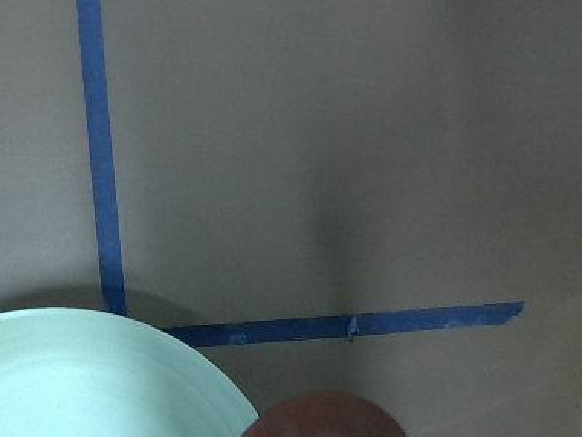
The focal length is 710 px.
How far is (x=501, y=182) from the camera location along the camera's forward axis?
32.4 centimetres

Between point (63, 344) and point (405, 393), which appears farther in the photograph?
point (405, 393)

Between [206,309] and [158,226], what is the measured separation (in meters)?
0.043

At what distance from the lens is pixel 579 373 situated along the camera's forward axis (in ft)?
1.095

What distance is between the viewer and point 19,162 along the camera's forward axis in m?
0.310

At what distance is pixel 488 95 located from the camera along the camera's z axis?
12.62 inches

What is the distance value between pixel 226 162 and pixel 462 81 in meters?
0.110

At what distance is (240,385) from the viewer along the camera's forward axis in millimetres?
323

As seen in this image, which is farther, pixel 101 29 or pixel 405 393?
pixel 405 393

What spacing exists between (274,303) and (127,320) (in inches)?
2.68

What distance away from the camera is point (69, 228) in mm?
313

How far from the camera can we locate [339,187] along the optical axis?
31.9 centimetres

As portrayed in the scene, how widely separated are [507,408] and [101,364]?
18.9cm

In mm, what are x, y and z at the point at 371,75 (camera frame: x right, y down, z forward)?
(36, -63, 317)

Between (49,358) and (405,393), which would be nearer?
(49,358)

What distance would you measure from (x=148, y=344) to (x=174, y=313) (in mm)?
24

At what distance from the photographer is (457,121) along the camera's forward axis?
32.1cm

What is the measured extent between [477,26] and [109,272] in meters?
0.196

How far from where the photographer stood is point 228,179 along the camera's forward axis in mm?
316

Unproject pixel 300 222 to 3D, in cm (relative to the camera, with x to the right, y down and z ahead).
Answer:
(0.4, 0.2, 31.9)

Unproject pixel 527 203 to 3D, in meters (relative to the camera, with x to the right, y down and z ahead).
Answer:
(0.107, -0.006, 0.326)
